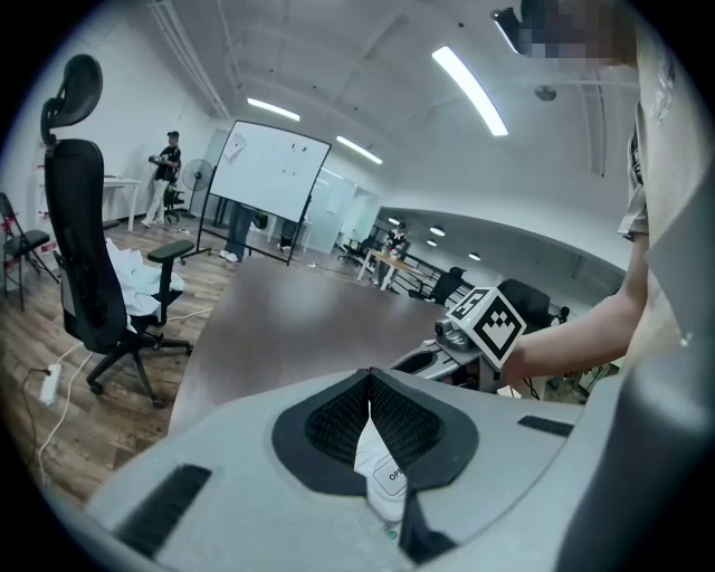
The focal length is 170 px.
what is distance of point (217, 374) to the camera
Answer in inches.
=> around 6.3 inches
Need depth of point (432, 350) from the camera. Answer in inches.
=> around 8.5 inches
does point (279, 363) exceed 5 inches in distance from the camera
=> yep
What's the depth to point (450, 154)? Answer in inches.
=> around 120.7 inches
Please tell me whether point (258, 201) or point (229, 378) is farther from the camera.
=> point (258, 201)
Depth of point (483, 191) from the viewer? Answer in inches.
=> around 99.2 inches
How much is the distance from point (279, 363) to point (217, 374)? Answer in inches.
=> around 3.5 inches
